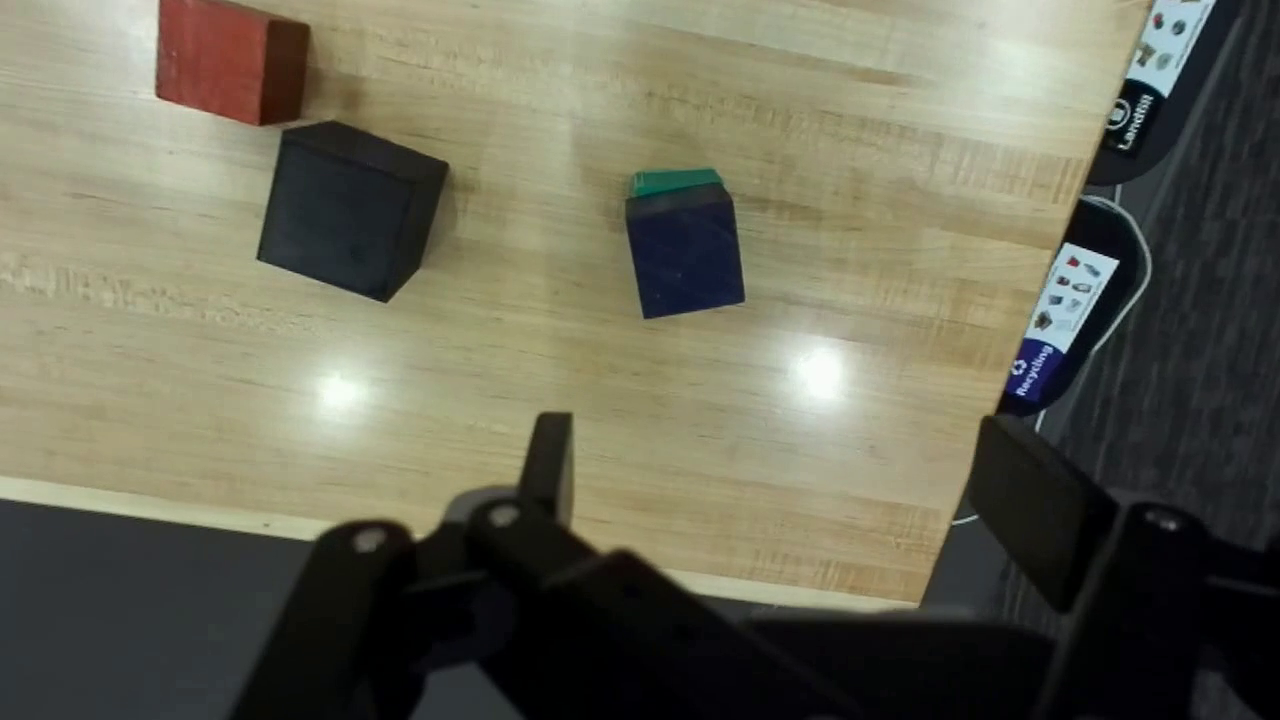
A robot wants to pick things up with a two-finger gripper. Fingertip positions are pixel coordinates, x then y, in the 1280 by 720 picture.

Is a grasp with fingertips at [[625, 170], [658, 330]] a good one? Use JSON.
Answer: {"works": true}

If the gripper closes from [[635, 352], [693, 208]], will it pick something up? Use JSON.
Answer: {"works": false, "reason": "finger_hits_object"}

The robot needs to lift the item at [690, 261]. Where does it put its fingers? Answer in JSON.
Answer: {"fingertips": [[612, 259], [752, 232]]}

